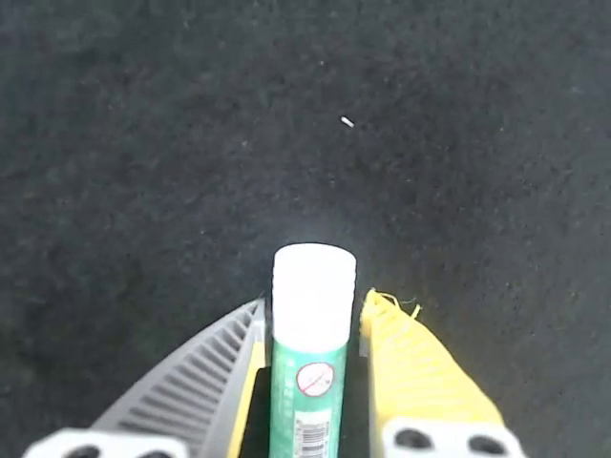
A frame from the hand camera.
1. Estimate the distance that separates the white cap at (310, 334) and point (534, 272). [millimeters] Digits only.
110
2. Estimate the distance that separates point (337, 188) and point (236, 288). [millimeters] Digits only.
49
3. Estimate the distance that separates point (391, 175) and point (550, 307). [millimeters] Digits only.
98
4. Estimate the distance that separates point (554, 152) and point (341, 149). [millimeters] Digits only.
84
5. Give me the depth of the white cap at (310, 334). [millimeters] Digits only.
119
6. Point (534, 272) nearer to the lens than point (341, 149)? Return a boolean.
False
